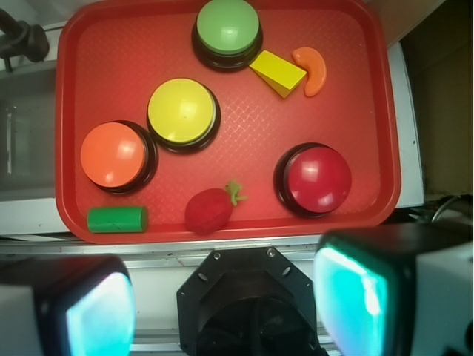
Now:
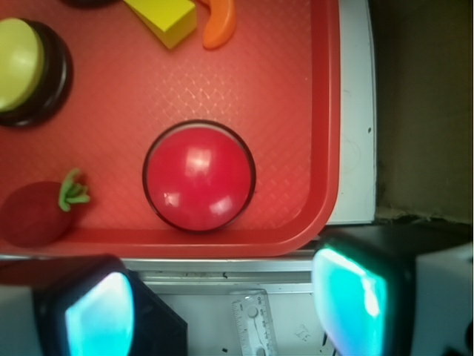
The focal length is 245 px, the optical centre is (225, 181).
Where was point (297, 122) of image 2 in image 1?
[368, 140]
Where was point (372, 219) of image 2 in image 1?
[423, 202]
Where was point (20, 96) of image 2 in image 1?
[203, 133]
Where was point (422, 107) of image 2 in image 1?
[448, 126]
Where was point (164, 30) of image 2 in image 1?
[289, 88]
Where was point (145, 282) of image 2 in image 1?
[282, 254]
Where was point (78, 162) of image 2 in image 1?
[229, 175]
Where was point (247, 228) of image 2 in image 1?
[342, 213]
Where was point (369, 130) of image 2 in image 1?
[414, 142]
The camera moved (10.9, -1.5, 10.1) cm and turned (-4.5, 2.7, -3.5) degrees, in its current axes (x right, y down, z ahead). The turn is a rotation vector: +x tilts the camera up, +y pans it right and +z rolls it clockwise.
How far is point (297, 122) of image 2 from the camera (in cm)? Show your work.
Same point in image 1: (368, 140)
Lens distortion: too large to triangulate
Depth by eye ≈ 20.2 cm
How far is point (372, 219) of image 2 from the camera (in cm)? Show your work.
Same point in image 1: (423, 202)
Lens distortion: too large to triangulate
Depth by eye ≈ 21.6 cm
